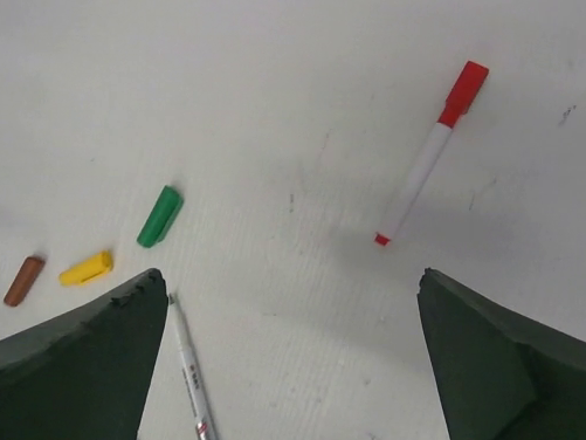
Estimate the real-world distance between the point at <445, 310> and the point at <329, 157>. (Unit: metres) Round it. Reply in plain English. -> In the real scene, the point at <445, 310> and the point at <329, 157> are separated by 0.16 m, point to point.
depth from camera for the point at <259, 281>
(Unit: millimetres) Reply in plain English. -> The point at <259, 281> lies at roughly 278 mm from the camera.
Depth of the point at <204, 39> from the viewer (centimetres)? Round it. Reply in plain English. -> The point at <204, 39> lies at roughly 29 cm from the camera.
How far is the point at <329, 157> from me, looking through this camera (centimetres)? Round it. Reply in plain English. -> In camera coordinates, the point at <329, 157> has a depth of 26 cm.
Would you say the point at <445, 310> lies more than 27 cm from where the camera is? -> no
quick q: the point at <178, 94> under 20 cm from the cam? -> no
